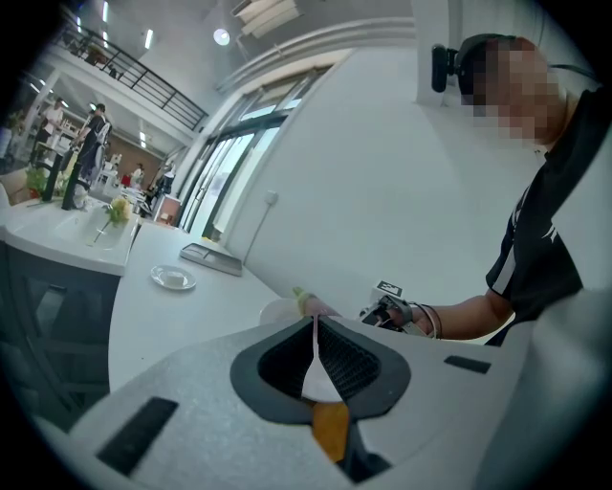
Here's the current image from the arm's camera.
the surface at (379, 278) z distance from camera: 65.6 cm
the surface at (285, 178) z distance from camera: 105.4 cm
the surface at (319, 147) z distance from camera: 98.5 cm
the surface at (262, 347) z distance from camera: 6.2 cm
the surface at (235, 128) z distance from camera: 236.4 cm
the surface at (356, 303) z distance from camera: 67.3 cm
